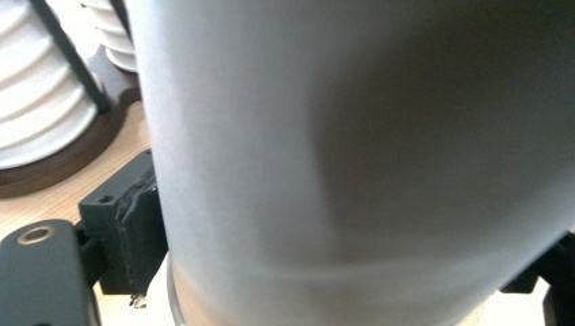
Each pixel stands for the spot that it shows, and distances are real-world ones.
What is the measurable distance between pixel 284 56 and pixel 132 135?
170 millimetres

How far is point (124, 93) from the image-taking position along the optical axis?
0.189m

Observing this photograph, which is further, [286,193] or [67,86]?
[67,86]

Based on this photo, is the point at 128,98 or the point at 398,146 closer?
the point at 398,146

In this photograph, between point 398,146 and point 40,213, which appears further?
point 40,213

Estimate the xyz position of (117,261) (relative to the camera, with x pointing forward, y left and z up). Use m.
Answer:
(0.070, 0.040, -0.023)

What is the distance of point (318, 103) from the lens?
42mm

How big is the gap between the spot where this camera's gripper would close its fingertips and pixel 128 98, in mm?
144

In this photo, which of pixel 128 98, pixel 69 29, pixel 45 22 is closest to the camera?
pixel 45 22

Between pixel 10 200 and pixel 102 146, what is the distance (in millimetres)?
51

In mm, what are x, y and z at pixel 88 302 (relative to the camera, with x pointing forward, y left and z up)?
(51, 35, -24)

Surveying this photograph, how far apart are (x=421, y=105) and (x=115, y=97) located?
0.194m

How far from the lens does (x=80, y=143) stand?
163 mm

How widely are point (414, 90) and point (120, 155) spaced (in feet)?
0.574

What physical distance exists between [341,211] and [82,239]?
0.197 feet

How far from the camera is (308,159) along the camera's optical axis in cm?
4.5

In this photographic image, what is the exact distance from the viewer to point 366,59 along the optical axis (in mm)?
40

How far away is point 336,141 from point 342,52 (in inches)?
0.49

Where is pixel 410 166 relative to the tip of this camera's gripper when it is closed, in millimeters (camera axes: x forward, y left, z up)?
(-62, -15, -5)

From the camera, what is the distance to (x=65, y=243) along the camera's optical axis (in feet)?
0.204

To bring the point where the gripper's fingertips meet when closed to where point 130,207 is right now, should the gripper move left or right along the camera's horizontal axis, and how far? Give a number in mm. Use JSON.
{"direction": "left", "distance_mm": 42}

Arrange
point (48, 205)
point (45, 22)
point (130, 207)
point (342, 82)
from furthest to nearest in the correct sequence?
point (48, 205) > point (45, 22) > point (130, 207) > point (342, 82)

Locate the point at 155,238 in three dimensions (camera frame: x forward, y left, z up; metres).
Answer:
(0.078, 0.035, -0.020)

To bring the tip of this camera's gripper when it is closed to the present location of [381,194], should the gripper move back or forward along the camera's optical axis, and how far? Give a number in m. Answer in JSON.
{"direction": "back", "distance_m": 0.060}

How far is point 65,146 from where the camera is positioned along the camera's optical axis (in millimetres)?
160

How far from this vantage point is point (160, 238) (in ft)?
0.262

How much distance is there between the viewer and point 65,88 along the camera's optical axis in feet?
0.496
